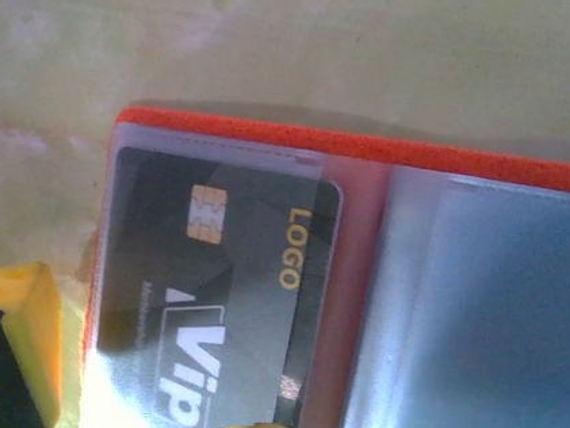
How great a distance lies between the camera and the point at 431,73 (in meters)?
0.10

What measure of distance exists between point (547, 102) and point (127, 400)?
0.11 meters

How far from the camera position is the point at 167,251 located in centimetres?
11.8

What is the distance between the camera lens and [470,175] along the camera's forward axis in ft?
0.30

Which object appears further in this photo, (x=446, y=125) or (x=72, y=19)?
(x=72, y=19)

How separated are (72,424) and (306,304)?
0.09 m

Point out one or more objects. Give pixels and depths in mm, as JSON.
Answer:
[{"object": "flat orange folding card holder", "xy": [512, 178], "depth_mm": 90}]

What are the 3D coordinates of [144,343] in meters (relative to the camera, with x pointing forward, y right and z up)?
(0.122, -0.034, -0.031)

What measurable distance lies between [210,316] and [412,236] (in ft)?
0.15

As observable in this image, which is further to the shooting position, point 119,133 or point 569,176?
point 119,133

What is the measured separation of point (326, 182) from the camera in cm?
10.1

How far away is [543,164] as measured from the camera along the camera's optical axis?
8.9cm

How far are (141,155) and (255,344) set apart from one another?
0.165ft

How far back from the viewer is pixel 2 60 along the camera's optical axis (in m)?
0.15

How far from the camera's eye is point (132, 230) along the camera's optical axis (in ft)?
0.40

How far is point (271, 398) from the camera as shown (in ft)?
0.35

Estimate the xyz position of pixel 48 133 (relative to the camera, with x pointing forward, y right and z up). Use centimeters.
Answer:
(14.1, -6.5, 2.2)

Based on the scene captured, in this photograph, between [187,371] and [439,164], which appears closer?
[439,164]
